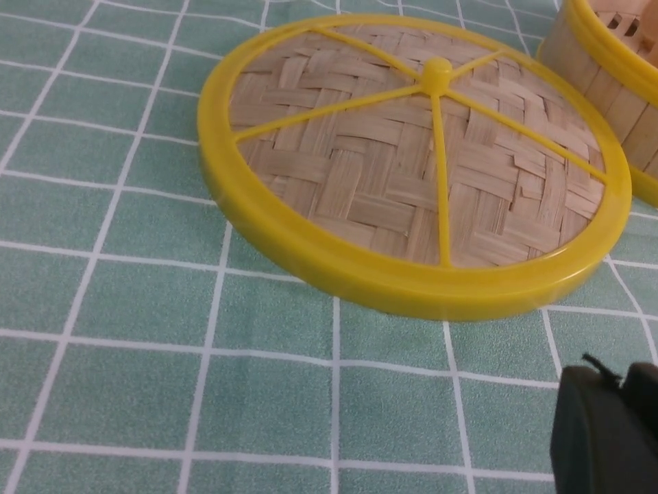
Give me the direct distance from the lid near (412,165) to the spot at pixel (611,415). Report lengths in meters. Around 0.185 meters, point to point.
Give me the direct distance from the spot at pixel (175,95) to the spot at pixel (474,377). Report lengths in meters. Around 0.203 meters, point to point.
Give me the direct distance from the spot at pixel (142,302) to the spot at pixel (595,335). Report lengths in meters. Around 0.189 meters, point to point.
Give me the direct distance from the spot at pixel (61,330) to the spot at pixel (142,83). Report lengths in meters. Around 0.153 meters, point to point.
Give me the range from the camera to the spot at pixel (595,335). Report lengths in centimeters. It's about 26.6 centimeters away.
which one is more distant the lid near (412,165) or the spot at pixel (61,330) The lid near (412,165) is more distant.
